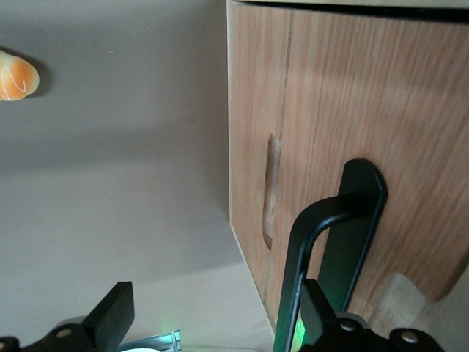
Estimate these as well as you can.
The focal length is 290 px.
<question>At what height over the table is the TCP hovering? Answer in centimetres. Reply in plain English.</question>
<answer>I'd estimate 24.5 centimeters.</answer>
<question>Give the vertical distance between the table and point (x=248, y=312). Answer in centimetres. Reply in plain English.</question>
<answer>Its height is 0.0 centimeters.</answer>
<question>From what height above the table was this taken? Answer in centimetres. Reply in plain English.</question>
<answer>It's 35.4 centimeters up.</answer>
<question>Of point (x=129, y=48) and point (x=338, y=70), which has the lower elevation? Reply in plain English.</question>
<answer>Point (x=129, y=48) is lower.</answer>
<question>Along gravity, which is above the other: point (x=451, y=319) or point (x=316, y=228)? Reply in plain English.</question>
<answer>Point (x=451, y=319) is higher.</answer>
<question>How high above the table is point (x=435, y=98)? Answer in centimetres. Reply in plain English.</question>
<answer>Its height is 28.0 centimeters.</answer>
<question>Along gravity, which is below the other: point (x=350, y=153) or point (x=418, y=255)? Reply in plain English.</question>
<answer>It's point (x=350, y=153).</answer>
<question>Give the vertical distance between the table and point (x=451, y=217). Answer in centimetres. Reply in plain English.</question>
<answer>It's 30.2 centimeters up.</answer>
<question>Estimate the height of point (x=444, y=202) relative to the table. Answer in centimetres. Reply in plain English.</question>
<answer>It's 29.8 centimeters up.</answer>
